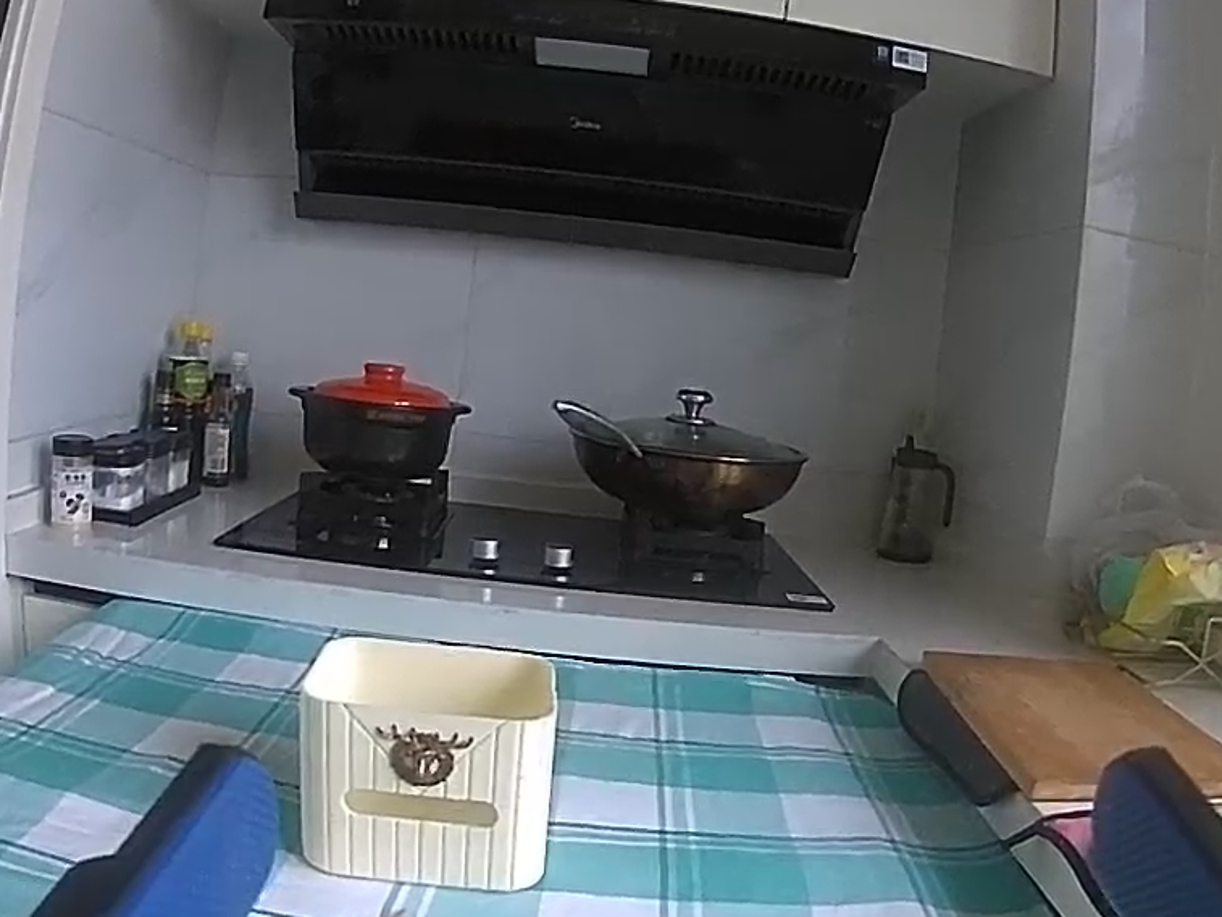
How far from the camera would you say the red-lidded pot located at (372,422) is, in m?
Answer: Roughly 1.239 m.
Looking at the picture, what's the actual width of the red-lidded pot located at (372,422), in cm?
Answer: It's about 20.9 cm across.
